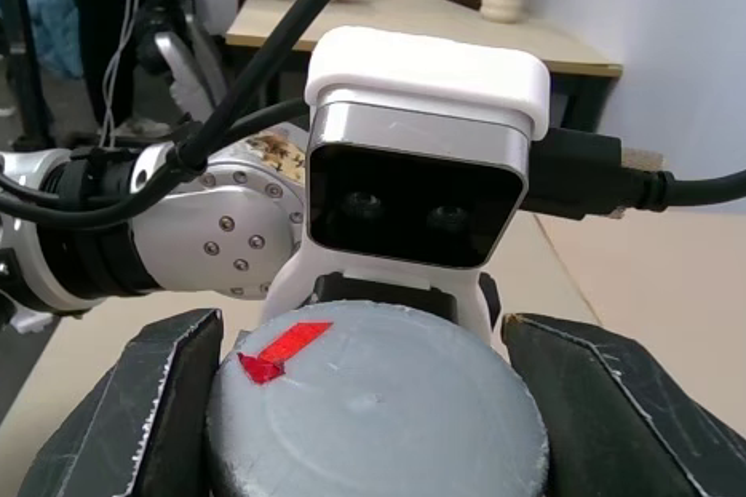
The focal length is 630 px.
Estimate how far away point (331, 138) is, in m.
0.114
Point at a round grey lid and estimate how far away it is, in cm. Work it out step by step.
Position in the image: (379, 467)
Edge pixels: (211, 453), (547, 453)
Span in pixels = 547 − 211 = 336 px
True span ≈ 4.2 cm
Depth = focal length × true span / span in pixels = 630 × 4.2 / 336 = 7.9 cm
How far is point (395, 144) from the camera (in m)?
0.114
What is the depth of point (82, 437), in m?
0.065
